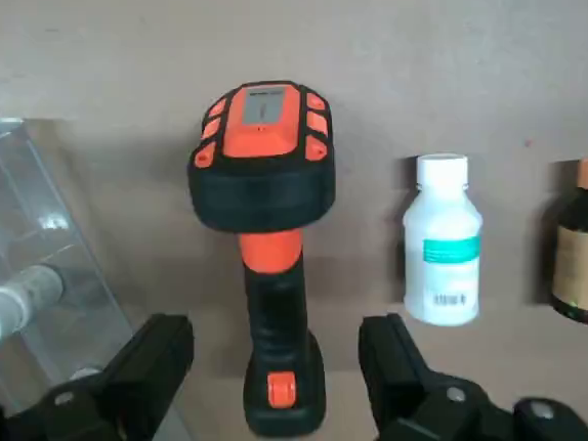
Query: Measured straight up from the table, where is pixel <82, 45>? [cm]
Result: 0.0cm
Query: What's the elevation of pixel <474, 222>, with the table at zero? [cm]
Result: 3.7cm
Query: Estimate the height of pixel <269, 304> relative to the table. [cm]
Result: 7.5cm
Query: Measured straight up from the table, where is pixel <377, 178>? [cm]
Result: 0.0cm
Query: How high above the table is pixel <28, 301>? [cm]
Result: 3.2cm
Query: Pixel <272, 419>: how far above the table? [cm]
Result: 7.8cm
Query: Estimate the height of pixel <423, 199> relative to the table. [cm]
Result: 2.5cm
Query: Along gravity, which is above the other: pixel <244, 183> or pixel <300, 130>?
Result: pixel <244, 183>
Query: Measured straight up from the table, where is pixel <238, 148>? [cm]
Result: 7.9cm
